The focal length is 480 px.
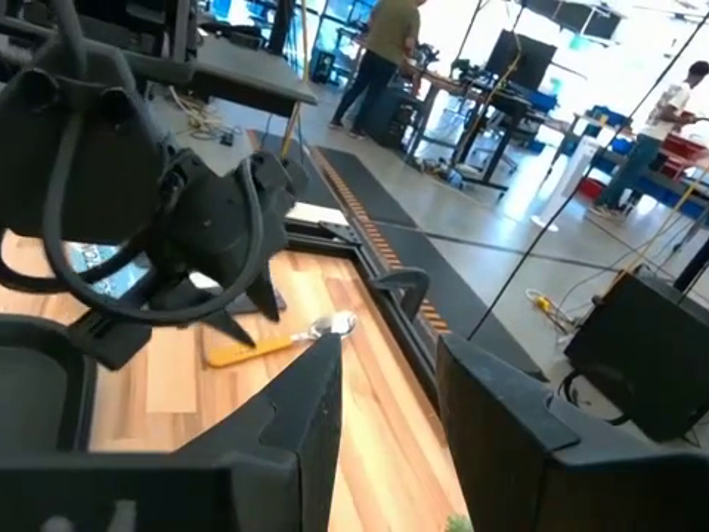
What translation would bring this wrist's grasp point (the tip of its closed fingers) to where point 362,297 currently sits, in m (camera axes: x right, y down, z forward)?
(0.002, 0.024, 0.549)

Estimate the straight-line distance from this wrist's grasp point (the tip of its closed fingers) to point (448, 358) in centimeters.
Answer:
1.3

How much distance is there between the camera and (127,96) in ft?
0.611

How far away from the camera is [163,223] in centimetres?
26.4

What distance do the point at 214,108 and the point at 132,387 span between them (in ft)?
11.497

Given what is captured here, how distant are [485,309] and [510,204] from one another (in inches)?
87.27

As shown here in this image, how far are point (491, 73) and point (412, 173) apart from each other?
1.075m

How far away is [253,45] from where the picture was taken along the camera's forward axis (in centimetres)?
128.4

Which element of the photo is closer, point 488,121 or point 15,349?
point 15,349

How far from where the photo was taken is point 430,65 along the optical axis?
4.615 m

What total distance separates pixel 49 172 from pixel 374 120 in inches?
185.83

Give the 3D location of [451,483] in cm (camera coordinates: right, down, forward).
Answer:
(8.9, 20.0, 43.8)

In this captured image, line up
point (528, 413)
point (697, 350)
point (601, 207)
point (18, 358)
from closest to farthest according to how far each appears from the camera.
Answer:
point (528, 413)
point (18, 358)
point (697, 350)
point (601, 207)

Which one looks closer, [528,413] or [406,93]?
[528,413]

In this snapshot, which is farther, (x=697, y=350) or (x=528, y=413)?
(x=697, y=350)

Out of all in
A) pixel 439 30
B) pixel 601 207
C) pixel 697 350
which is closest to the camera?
pixel 697 350

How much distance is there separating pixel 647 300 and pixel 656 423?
20.20 inches

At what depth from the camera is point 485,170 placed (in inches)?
180.43

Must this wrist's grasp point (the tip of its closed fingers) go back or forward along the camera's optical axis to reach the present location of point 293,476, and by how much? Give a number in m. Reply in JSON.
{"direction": "back", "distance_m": 0.054}

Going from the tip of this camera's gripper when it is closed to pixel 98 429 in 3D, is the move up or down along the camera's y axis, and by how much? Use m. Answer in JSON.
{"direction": "down", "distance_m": 0.106}

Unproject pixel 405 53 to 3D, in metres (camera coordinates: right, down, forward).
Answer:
(0.455, -1.894, 4.273)

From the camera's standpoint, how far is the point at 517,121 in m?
4.221

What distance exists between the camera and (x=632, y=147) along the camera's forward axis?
4943mm

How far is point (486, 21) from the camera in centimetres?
465.9

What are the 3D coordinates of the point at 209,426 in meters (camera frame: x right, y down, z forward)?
(-0.123, 0.135, 0.399)

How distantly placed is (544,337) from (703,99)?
150.76 inches

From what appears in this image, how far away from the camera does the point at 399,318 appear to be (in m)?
0.624
